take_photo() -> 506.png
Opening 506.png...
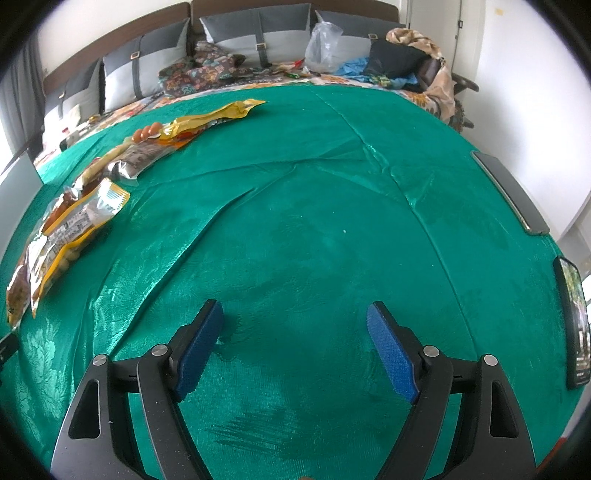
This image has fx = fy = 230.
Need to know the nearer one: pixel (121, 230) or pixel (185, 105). Should be pixel (121, 230).
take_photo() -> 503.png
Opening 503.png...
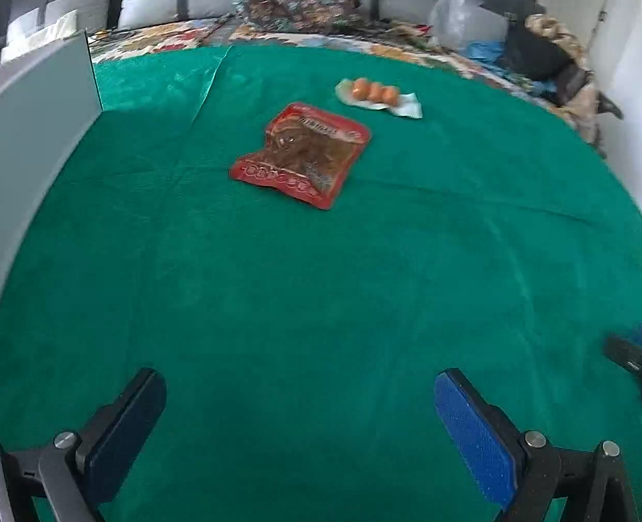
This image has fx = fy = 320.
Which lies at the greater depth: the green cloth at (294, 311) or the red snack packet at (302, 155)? I'd go with the red snack packet.
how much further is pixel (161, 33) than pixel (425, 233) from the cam Roughly 48.4 centimeters farther from the camera.
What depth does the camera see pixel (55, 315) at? About 12.9 centimeters.
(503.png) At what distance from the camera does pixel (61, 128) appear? It's 19.0 centimeters away.
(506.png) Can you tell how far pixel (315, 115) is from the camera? Maybe 28.9 centimeters.
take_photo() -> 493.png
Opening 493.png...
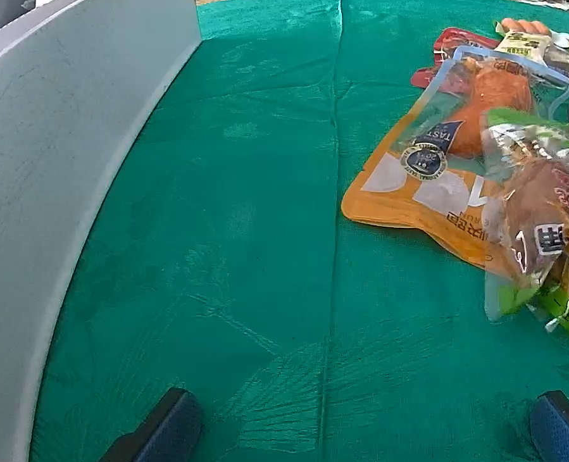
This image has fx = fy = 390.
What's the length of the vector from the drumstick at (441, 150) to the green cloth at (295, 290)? About 9.5 centimeters apart.
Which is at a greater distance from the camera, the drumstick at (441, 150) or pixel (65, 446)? The drumstick at (441, 150), by depth.
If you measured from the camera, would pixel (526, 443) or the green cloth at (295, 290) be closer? The nearer one is pixel (526, 443).
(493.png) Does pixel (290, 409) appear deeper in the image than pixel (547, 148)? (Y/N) N
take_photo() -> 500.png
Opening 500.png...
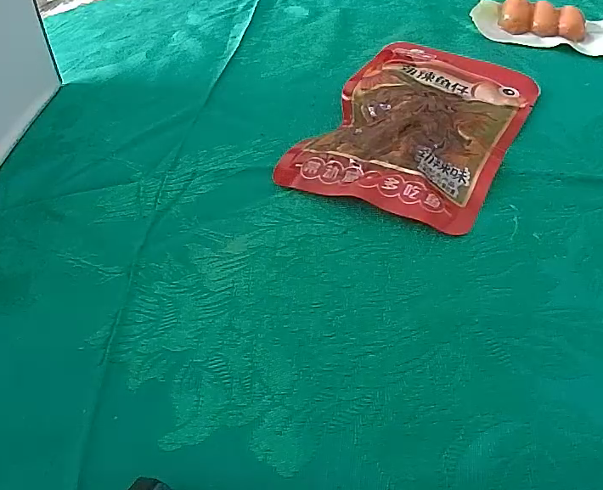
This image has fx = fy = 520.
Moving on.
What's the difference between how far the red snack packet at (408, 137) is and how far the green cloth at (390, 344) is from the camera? by 5.0 centimeters
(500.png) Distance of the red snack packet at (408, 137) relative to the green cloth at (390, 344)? About 8.3 centimeters, straight-line.
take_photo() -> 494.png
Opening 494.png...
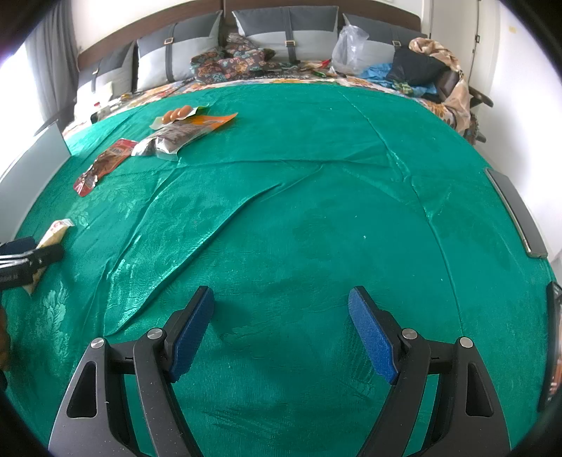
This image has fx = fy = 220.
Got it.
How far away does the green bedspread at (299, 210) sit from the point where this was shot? Roughly 15.9 centimeters.
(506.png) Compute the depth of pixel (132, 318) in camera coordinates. Maybe 11.0 centimeters.
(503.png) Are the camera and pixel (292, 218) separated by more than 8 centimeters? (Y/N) Y
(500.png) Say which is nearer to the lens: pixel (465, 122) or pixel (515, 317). That would be pixel (515, 317).
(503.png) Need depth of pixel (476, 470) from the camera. The camera is 6.8 centimeters from pixel (476, 470).
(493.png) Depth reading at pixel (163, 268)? That's 15.3 centimeters.
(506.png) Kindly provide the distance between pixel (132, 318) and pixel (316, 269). Somewhere around 12.0 centimeters.
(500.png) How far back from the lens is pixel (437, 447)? About 10.9 centimeters.
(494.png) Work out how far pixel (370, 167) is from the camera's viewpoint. The depth is 19.4 centimeters.
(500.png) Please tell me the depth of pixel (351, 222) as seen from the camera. Approximately 16.6 centimeters.
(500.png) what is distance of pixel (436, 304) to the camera 13.8 centimeters or so.
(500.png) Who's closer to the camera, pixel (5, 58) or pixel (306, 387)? Pixel (306, 387) is closer to the camera.
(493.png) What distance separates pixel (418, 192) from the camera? The depth is 15.2 centimeters.
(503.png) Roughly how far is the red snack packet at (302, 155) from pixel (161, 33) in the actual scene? Estimated: 89.4 centimeters.
